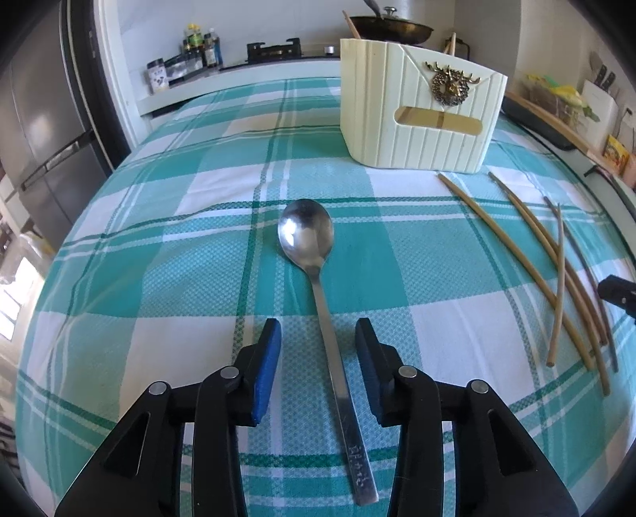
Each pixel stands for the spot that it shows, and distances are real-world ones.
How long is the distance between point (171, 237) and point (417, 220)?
19.4 cm

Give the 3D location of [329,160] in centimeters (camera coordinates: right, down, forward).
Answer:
(1.4, -10.2, 23.0)

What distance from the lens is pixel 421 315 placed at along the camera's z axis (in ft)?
0.423

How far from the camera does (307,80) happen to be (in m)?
0.478

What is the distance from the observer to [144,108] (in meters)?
0.476

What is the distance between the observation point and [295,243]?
0.477ft

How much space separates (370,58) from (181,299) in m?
0.223

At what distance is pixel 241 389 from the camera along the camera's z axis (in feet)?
0.236

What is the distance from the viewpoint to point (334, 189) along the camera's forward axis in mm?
199

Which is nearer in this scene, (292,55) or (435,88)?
(435,88)

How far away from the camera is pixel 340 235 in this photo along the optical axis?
16.8cm

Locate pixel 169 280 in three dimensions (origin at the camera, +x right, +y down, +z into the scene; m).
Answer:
(-0.101, 0.012, 0.149)

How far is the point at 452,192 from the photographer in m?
0.196

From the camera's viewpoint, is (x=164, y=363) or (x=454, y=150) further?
(x=454, y=150)

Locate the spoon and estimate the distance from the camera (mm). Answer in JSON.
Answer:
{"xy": [306, 233], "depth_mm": 144}

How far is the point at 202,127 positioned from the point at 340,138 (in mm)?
238

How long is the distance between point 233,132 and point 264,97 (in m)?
0.195

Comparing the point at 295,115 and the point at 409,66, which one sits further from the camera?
the point at 295,115
